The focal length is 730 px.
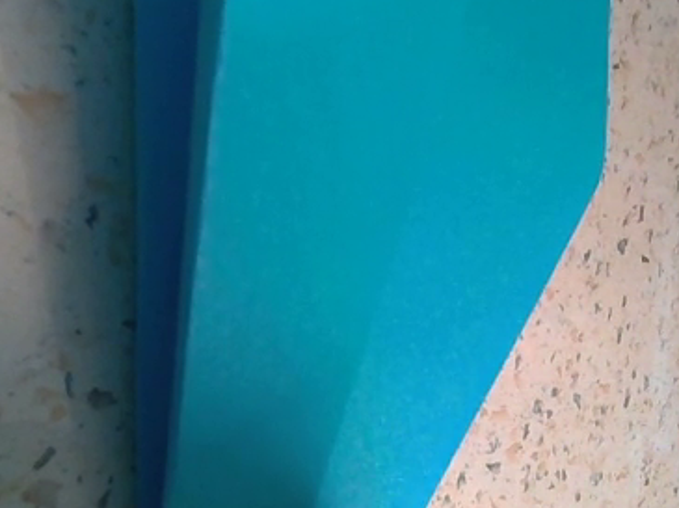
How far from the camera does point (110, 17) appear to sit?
0.068 meters

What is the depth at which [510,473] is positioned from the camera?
12.3 cm

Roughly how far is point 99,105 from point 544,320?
0.087 m

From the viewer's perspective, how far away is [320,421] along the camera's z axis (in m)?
0.083

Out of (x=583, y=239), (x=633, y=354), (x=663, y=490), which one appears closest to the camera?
(x=583, y=239)

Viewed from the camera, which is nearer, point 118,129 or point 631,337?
point 118,129

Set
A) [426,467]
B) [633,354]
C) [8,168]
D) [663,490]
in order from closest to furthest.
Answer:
[8,168], [426,467], [633,354], [663,490]

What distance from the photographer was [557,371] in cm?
13.1

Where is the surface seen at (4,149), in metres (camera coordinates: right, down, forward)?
(-0.028, -0.009, 0.062)

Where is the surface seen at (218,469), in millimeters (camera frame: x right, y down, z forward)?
(-12, 22, 73)

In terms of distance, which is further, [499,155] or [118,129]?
[499,155]

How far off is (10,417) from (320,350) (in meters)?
0.033

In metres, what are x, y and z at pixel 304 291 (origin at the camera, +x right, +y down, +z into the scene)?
(-0.004, 0.004, 0.079)

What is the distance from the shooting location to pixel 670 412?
0.173m

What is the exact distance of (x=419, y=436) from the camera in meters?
0.098

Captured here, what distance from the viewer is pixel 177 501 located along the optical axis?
7.0cm

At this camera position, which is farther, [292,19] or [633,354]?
[633,354]

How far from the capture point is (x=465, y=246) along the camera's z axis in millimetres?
102

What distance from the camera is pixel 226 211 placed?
7.1 cm

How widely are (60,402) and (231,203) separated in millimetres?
25

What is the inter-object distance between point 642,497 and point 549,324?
2.69 inches
